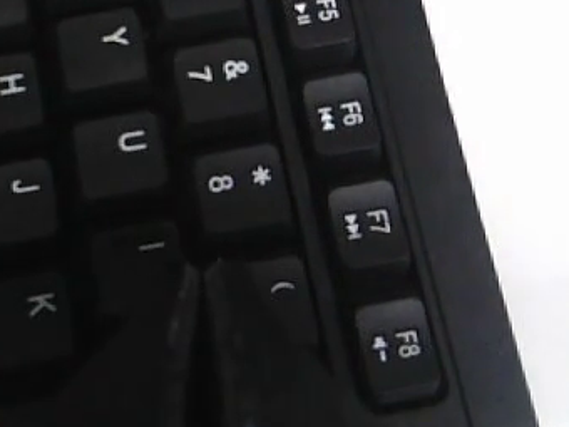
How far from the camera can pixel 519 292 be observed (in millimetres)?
167

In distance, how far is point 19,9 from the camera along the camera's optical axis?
0.14m

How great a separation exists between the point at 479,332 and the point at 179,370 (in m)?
0.07

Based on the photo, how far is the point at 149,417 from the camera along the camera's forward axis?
75mm

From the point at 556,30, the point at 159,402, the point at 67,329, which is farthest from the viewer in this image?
the point at 556,30

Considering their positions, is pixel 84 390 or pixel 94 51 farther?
pixel 94 51

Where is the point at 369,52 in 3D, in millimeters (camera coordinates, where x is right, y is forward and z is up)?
(15, 146, 28)

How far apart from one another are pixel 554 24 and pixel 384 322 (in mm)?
79

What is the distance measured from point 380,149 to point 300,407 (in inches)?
2.78

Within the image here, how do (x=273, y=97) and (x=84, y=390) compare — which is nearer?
(x=84, y=390)

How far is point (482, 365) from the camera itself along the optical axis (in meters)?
0.14

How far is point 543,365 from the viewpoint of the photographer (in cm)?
16.6

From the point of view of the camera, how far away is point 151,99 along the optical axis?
14.0cm

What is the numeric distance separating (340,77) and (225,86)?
2.0 centimetres

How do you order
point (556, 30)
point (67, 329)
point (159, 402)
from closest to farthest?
1. point (159, 402)
2. point (67, 329)
3. point (556, 30)

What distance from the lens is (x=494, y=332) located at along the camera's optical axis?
14.0 centimetres

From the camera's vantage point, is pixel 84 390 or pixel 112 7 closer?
pixel 84 390

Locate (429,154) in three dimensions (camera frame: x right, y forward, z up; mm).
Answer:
(24, 144, 10)

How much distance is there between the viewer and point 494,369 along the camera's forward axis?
5.48 inches

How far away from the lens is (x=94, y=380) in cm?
8.2

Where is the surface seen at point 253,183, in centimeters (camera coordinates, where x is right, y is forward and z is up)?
(-0.5, 13.7, 0.5)

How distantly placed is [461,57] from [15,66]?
89mm
